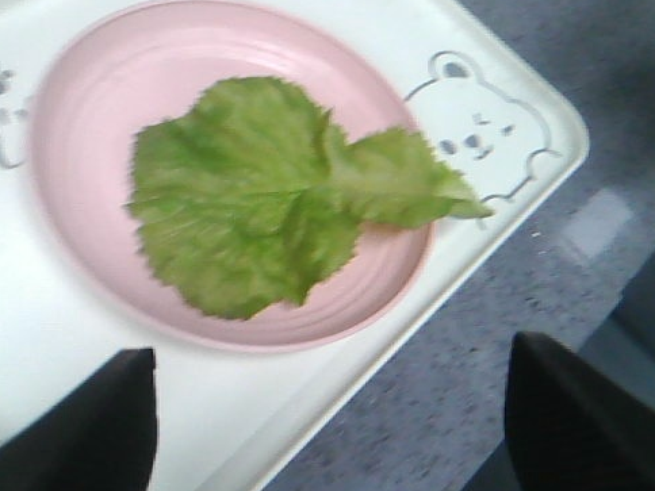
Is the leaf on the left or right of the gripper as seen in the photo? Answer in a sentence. In this image, the leaf sits on the gripper's left.
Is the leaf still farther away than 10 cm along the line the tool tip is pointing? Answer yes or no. yes
